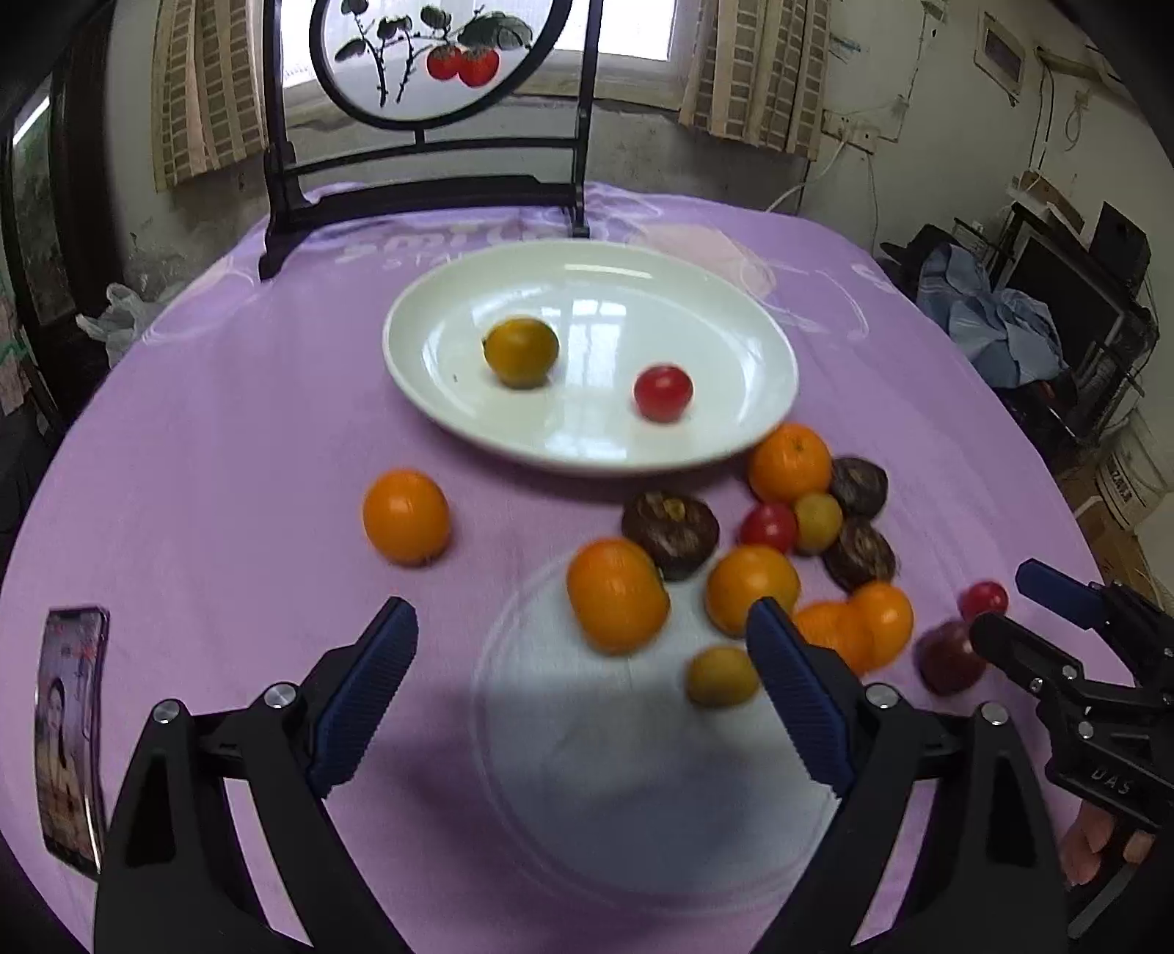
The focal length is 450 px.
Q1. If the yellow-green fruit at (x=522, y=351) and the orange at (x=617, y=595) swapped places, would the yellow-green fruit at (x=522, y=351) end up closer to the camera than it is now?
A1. Yes

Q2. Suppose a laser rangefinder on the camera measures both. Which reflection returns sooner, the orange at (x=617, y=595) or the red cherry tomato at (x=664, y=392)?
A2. The orange

